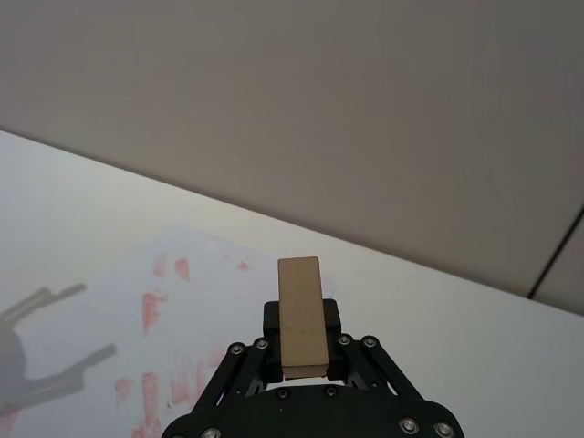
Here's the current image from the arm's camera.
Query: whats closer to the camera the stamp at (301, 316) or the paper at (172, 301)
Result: the stamp
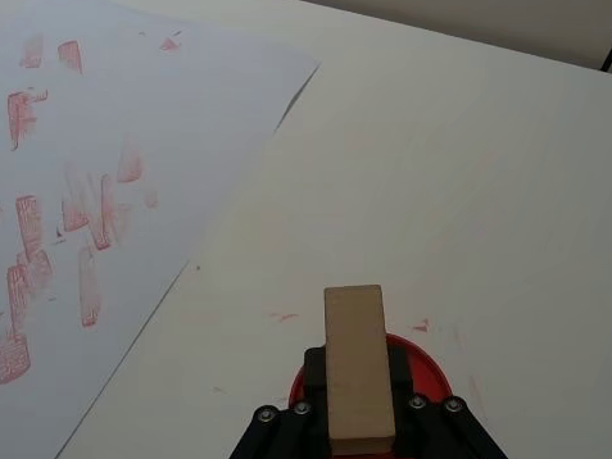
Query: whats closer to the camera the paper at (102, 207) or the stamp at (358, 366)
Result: the stamp
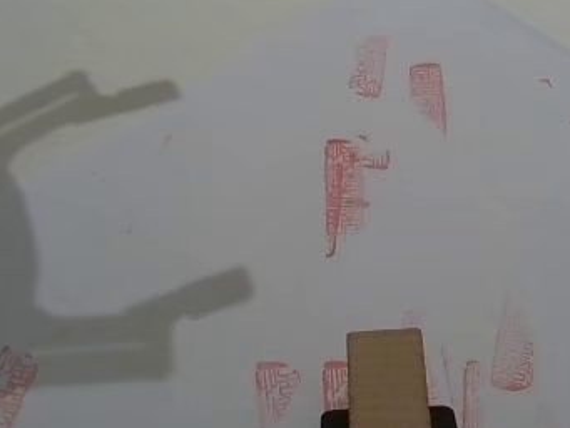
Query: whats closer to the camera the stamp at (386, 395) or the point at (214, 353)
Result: the stamp at (386, 395)
